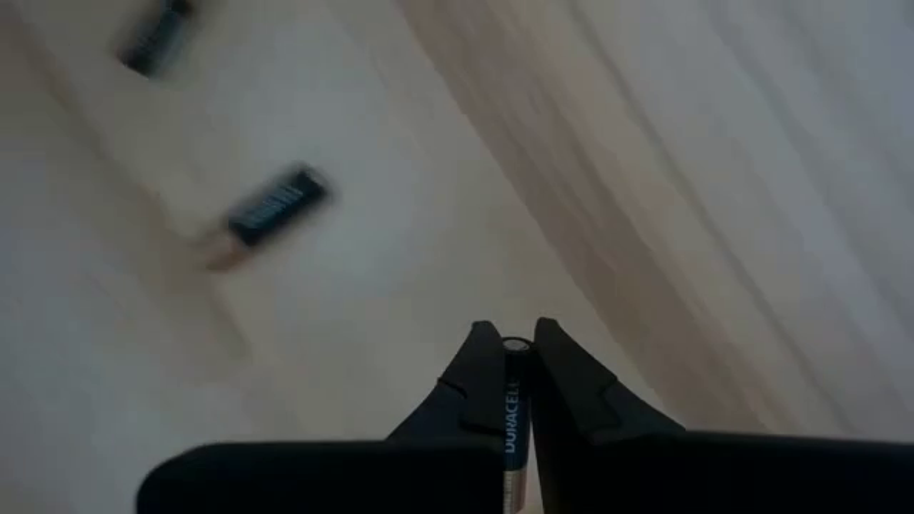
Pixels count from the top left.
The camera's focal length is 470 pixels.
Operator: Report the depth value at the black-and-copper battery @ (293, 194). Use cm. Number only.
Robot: 15.1
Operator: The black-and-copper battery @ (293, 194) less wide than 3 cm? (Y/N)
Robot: Y.
